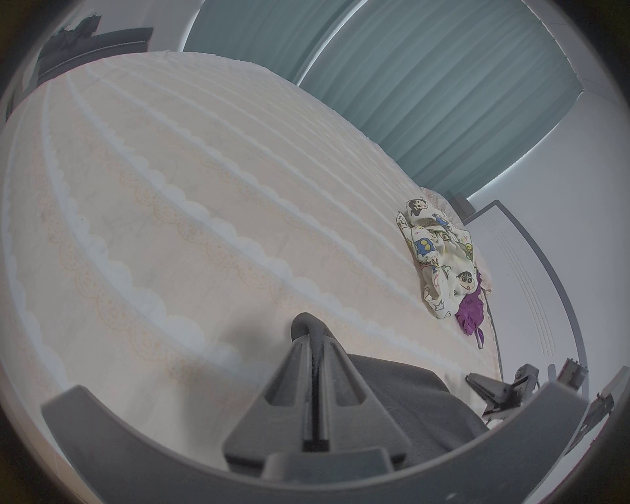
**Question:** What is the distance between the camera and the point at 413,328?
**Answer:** 20.3cm

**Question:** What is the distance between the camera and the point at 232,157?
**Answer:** 17.4cm

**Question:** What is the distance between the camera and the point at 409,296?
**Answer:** 23.3cm

